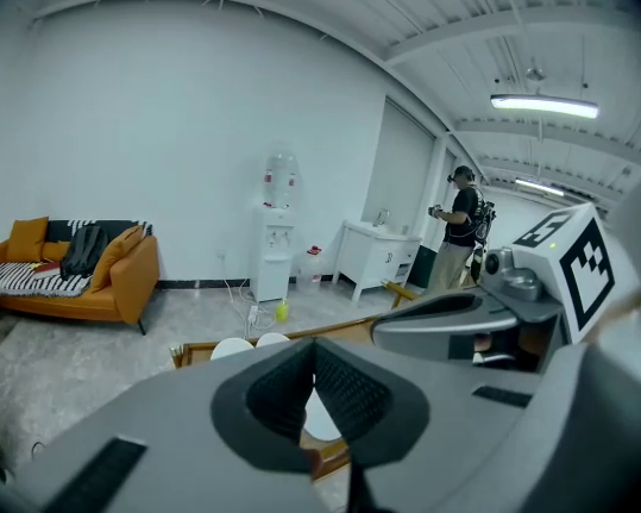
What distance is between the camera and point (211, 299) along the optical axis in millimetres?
1444

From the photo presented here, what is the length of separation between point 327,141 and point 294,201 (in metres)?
0.71

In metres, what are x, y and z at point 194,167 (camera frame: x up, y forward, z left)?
(0.717, 1.147, 1.007)

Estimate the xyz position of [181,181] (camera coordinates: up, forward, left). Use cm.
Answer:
(60.3, 113.8, 111.7)

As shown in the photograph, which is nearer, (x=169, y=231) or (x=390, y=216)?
(x=169, y=231)

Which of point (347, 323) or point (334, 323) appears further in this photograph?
point (334, 323)

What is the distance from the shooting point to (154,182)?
3.360 ft

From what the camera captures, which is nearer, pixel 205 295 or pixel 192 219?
pixel 192 219

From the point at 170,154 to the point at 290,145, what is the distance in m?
1.02

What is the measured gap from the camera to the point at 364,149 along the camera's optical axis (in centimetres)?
183.0

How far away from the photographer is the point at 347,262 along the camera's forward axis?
81.77 inches

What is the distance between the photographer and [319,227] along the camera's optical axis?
6.321ft

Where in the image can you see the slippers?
(271, 338)

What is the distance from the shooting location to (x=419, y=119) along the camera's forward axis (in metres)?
2.16

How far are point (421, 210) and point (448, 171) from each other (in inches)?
49.06

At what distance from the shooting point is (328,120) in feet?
4.95

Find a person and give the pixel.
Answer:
(452,241)

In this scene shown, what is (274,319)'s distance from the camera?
1.43 meters

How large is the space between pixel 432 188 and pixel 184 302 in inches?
150.33
